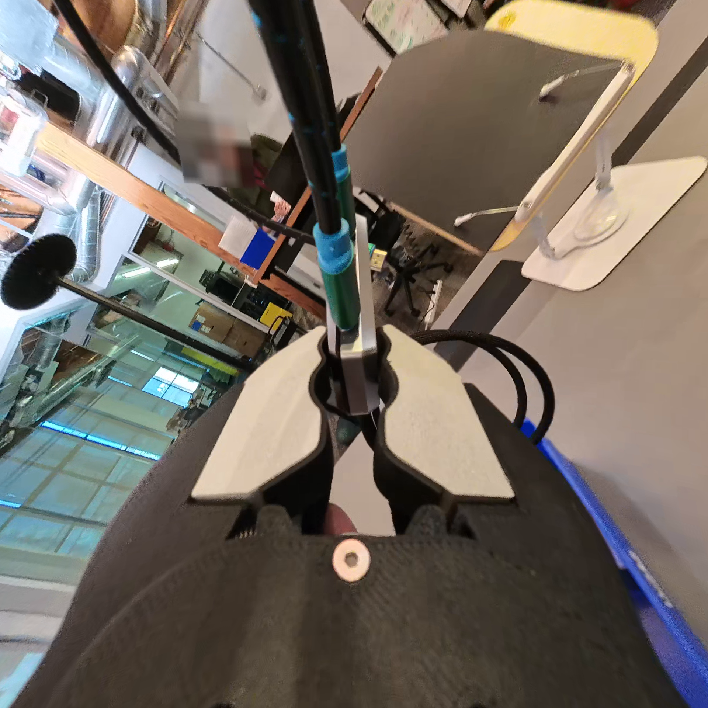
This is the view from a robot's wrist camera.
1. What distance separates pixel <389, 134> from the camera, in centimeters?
54.3
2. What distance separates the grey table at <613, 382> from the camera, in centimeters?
38.2
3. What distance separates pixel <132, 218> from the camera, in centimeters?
333.0
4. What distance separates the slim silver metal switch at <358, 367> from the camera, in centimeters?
10.5
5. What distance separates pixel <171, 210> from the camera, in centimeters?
232.7
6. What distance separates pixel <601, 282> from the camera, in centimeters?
45.7
